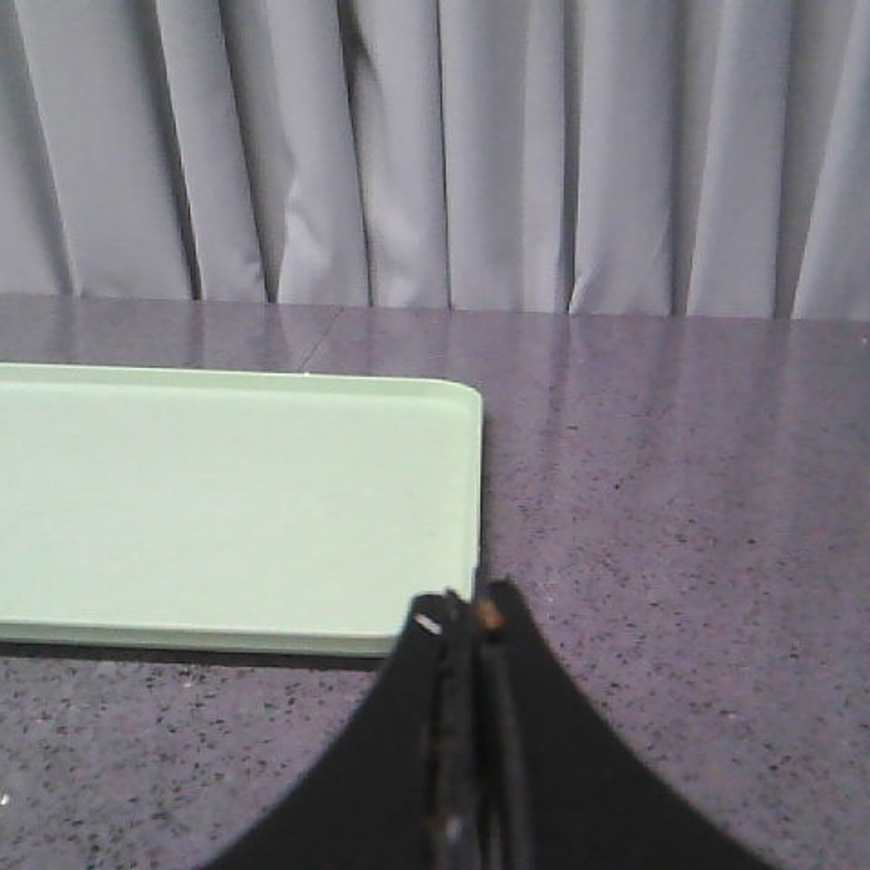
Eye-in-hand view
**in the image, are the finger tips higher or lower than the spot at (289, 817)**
Higher.

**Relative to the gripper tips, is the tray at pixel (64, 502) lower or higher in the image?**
Higher.

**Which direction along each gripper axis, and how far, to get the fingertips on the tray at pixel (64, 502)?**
17.2cm left, then 10.1cm down, then 25.0cm forward.

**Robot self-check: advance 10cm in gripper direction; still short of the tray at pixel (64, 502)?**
Yes.

